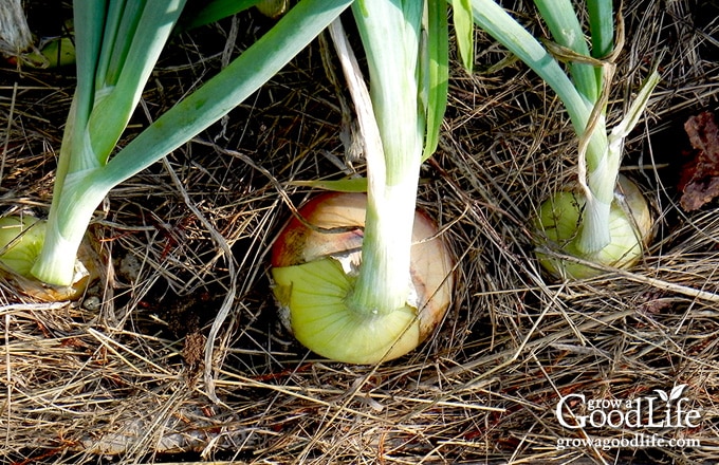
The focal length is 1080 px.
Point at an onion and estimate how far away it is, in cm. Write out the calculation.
Location: (333, 277)
Opposite edges: (274, 245), (439, 321)
Size in the image = √((439 − 274)² + (321 − 245)²) = 182 px
Real size ≈ 9.3 cm
Depth = focal length × real size ÷ size in the image = 1080 × 9.3 ÷ 182 = 55.2 cm
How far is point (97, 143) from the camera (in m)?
0.49
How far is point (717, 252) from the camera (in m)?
0.59
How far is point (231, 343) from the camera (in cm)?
58.6
